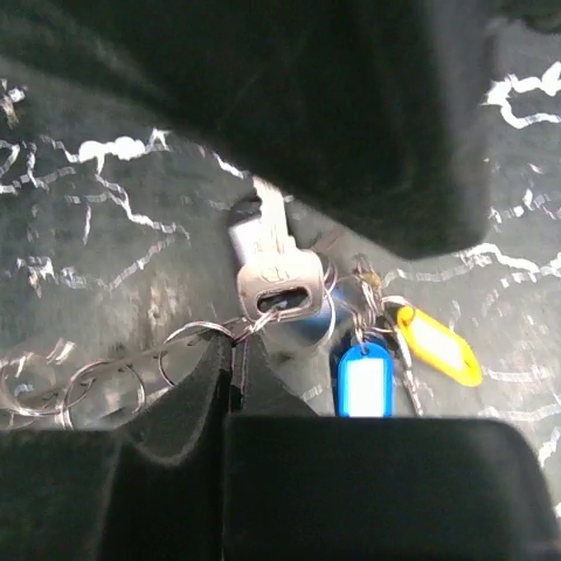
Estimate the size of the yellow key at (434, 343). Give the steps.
True span: about 4.4 cm
Endpoints: (398, 320), (482, 374)
Span in the image = sqrt((482 - 398)^2 + (374 - 320)^2) = 100 px
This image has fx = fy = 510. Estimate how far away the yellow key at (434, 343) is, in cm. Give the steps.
Depth = focal length * true span / span in the image = 510 * 4.4 / 100 = 22.4 cm
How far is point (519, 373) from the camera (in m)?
0.214
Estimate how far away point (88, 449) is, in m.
0.033
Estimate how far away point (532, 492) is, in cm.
3.1
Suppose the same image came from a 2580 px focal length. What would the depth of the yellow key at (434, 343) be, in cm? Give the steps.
Depth = focal length * true span / span in the image = 2580 * 4.4 / 100 = 113.5 cm
